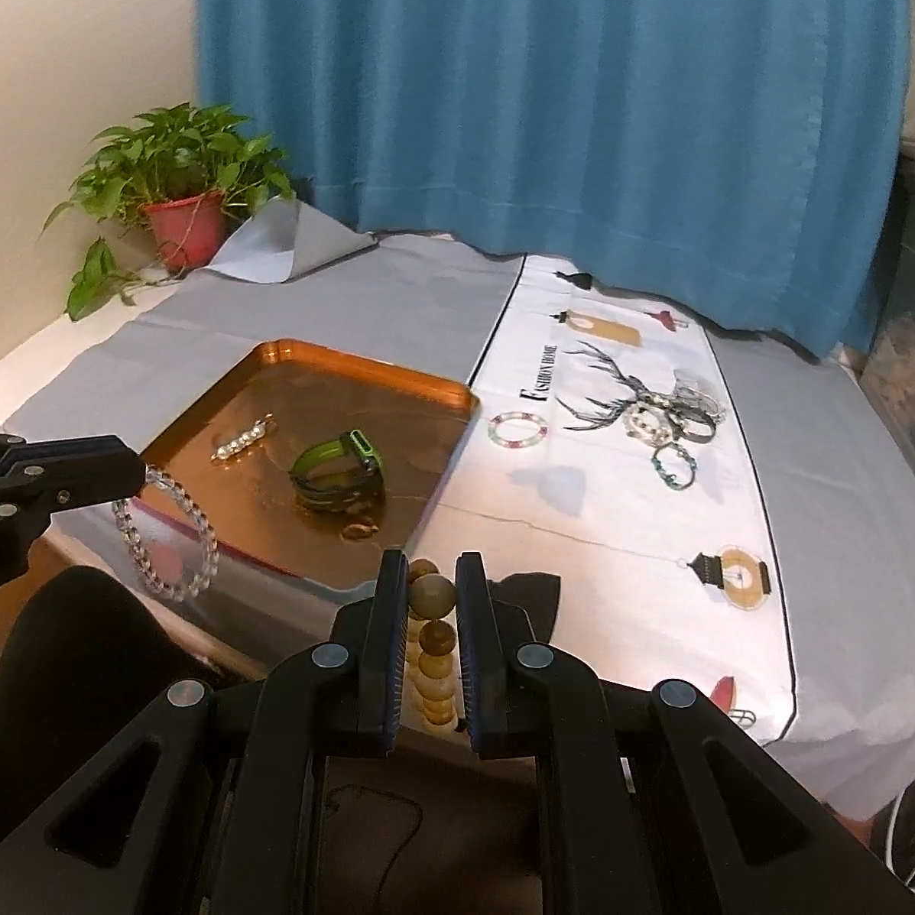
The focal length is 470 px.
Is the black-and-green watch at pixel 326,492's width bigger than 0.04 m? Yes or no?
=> yes
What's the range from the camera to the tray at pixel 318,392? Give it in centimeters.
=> 46.6 cm
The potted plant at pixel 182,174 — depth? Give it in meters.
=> 0.600 m
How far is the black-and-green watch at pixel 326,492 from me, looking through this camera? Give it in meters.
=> 0.340 m
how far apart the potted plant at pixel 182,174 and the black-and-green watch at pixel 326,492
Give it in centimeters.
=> 62.5 cm
